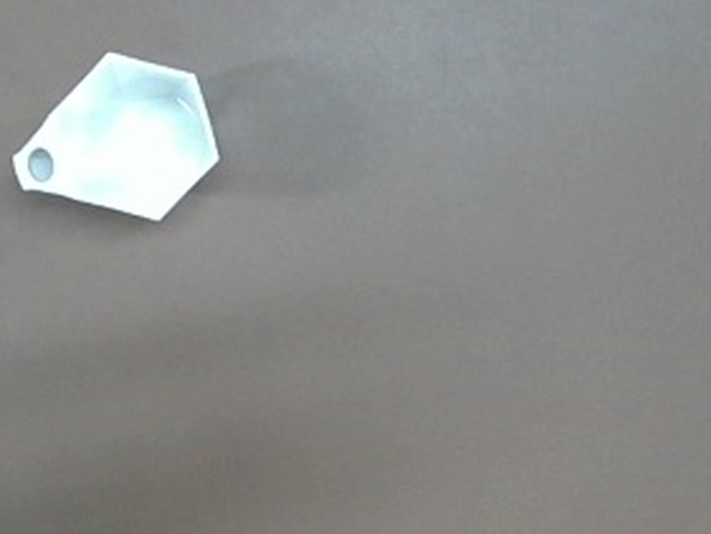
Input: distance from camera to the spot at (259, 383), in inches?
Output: ~24.3in
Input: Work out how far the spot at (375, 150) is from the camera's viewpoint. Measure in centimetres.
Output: ~60.3cm
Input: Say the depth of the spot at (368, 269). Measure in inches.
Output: ~24.1in
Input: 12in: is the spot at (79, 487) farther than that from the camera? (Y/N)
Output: Y
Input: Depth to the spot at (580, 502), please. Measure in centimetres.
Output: ~63.5cm
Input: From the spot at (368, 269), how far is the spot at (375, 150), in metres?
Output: ~0.073m
